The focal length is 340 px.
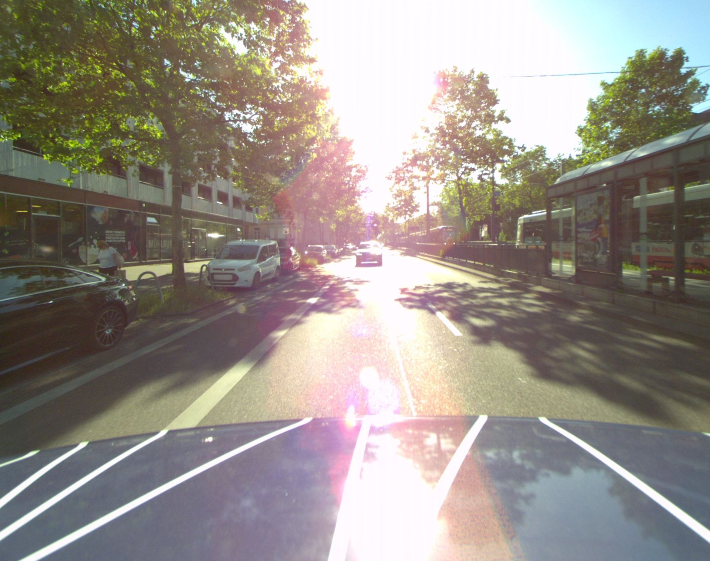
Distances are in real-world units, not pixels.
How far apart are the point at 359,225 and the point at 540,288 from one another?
2067 inches

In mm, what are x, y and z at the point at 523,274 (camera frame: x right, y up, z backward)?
(5570, 227, -10991)

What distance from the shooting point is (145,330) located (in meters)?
7.25

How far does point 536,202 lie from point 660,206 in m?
45.9

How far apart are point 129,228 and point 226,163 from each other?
11.1 meters

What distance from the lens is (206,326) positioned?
763cm

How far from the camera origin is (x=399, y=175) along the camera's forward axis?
20.1 metres

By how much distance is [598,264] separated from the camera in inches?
284

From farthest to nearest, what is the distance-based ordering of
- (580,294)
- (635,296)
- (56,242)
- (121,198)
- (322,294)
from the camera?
1. (121,198)
2. (56,242)
3. (322,294)
4. (580,294)
5. (635,296)

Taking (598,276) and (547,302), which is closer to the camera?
(598,276)

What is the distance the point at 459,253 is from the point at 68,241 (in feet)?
63.4

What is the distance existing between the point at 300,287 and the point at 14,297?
943 cm

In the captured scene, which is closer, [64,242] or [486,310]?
[486,310]

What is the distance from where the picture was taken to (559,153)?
163 feet

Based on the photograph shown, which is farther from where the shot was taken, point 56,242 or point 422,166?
point 422,166

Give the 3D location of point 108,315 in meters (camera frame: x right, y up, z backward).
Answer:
(-3.92, -0.52, -5.70)

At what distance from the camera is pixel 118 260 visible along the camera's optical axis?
10427 millimetres

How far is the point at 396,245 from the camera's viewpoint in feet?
236

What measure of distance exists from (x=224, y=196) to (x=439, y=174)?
93.0 feet

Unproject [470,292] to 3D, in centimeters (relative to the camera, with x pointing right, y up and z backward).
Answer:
(368, -36, -1072)

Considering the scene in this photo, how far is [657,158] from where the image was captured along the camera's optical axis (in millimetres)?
5776

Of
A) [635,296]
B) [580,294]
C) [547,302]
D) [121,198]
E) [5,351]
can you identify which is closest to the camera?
[5,351]

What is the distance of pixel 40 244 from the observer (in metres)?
14.7
